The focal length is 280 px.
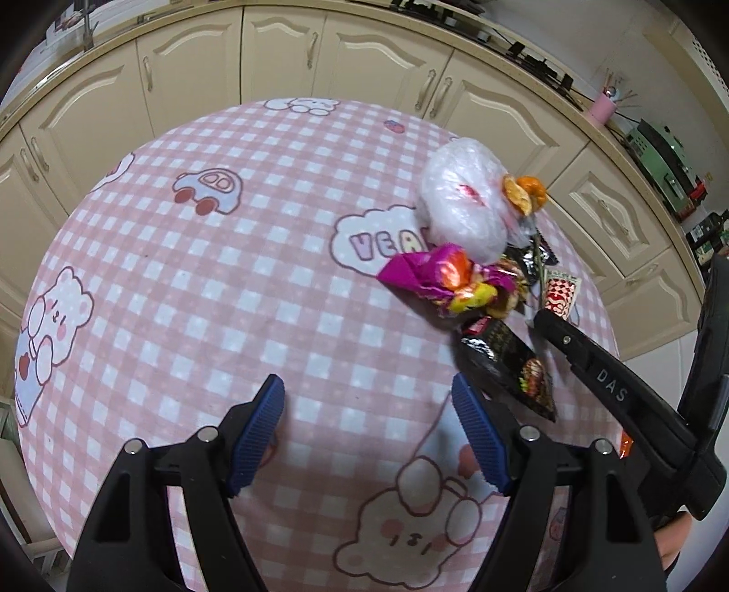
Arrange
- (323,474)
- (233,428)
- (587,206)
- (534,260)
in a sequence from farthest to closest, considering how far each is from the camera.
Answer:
(587,206) → (534,260) → (323,474) → (233,428)

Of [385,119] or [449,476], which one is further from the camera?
[385,119]

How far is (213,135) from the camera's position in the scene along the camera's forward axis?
196 mm

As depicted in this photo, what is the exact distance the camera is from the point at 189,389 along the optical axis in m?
0.120

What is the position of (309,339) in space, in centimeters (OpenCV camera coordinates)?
(-3.1, 1.9, 14.7)

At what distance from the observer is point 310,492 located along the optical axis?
115 mm

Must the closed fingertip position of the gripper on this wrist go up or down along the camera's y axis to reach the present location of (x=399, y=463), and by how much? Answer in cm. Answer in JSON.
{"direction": "down", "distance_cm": 4.9}

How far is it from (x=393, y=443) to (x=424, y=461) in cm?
2.1

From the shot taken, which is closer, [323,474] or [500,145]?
[323,474]

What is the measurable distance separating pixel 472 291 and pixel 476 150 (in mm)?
125

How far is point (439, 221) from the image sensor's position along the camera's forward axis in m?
0.165

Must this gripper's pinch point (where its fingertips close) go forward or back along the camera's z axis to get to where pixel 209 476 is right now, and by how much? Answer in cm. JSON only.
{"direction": "back", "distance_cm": 7.6}

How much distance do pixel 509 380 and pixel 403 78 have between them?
80.1 centimetres

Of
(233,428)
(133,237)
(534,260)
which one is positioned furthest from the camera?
(534,260)

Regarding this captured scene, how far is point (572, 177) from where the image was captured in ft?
1.758

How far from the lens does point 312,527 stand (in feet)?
0.350

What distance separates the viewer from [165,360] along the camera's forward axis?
4.79 inches

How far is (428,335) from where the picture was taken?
16.5cm

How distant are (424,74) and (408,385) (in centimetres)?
77.9

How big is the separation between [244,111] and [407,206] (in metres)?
0.200

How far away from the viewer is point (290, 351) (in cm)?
14.2

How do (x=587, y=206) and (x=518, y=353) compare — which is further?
(x=587, y=206)

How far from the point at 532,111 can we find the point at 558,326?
2.135 ft

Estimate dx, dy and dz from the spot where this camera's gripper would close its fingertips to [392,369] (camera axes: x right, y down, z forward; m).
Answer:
(0.014, 0.001, 0.021)

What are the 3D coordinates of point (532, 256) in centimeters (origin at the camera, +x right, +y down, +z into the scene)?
(13.5, -3.9, 19.9)

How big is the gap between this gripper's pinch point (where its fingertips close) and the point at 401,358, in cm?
3.2

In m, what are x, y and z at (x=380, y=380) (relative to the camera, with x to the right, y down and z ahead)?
(0.007, 0.041, 0.147)
